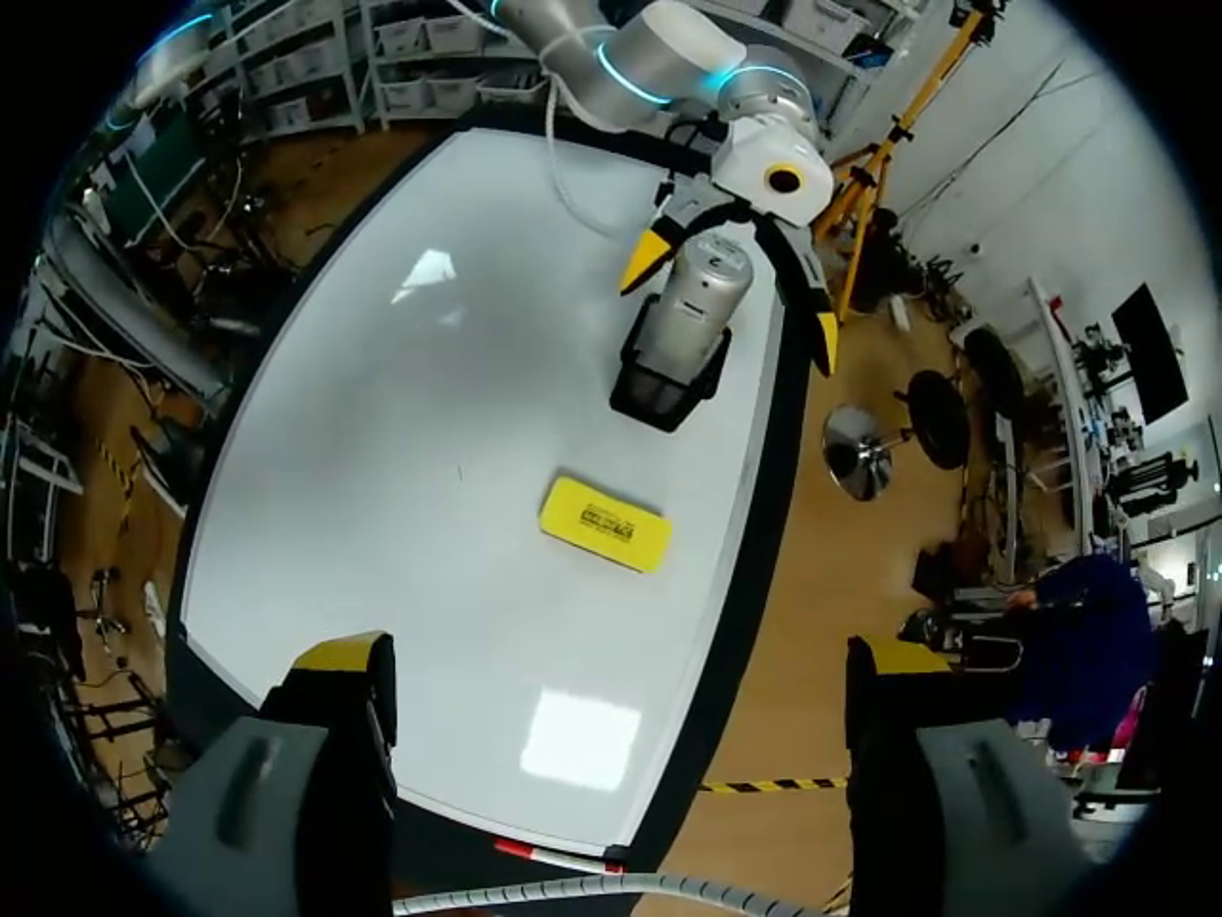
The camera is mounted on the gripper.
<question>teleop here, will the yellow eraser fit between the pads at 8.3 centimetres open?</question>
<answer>Yes.</answer>
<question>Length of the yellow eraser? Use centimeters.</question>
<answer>About 11.0 centimetres.</answer>
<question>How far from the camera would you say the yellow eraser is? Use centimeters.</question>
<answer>About 33.3 centimetres.</answer>
